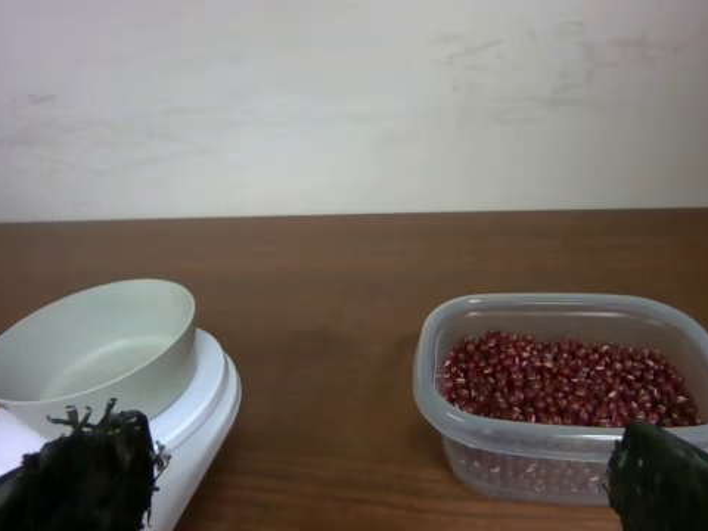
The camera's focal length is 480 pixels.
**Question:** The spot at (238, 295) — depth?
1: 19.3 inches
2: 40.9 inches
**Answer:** 1

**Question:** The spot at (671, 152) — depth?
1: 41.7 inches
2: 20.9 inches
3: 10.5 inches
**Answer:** 2

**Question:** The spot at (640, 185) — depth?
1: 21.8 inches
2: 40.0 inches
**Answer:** 1

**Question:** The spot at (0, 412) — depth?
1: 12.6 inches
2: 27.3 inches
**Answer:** 1

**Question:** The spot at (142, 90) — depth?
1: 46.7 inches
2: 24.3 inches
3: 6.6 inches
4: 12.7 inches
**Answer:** 2

